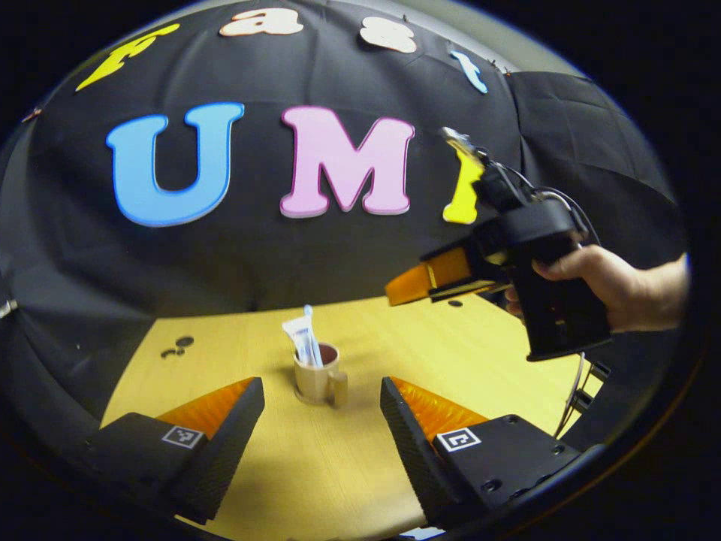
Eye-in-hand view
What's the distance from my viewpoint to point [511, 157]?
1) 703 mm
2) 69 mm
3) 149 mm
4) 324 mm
1
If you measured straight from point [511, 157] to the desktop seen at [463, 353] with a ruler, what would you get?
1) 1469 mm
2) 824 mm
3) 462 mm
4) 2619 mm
2
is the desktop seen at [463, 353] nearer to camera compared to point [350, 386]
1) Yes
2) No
2
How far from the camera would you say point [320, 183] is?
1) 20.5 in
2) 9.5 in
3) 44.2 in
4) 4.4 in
1
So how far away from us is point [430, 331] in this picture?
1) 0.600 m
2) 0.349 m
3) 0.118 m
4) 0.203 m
1
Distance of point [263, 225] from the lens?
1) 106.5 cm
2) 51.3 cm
2
